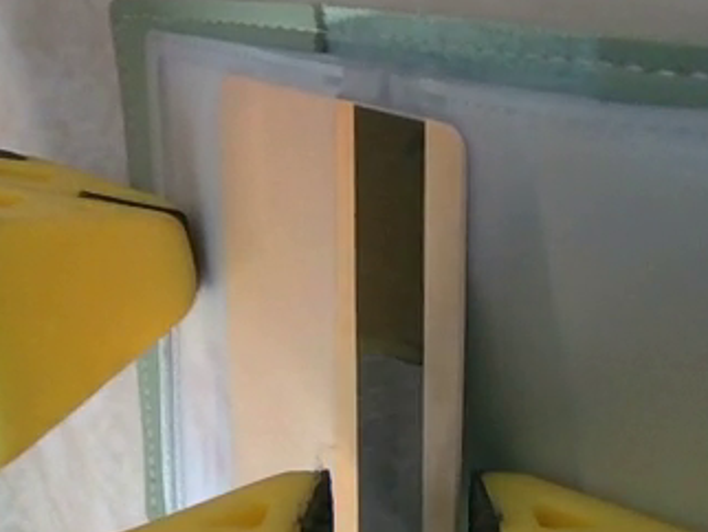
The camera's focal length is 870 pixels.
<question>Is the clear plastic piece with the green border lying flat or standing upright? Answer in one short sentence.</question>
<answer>It is lying flat.</answer>
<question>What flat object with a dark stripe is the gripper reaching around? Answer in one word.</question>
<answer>Card</answer>
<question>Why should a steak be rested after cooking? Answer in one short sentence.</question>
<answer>Resting helps the meat keep more of its juices when it is cut.</answer>
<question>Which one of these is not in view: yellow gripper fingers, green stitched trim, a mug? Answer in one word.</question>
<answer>Mug</answer>
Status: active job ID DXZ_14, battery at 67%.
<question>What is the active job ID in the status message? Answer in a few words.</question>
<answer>DXZ_14</answer>
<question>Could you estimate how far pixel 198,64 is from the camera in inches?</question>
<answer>5.2 inches</answer>
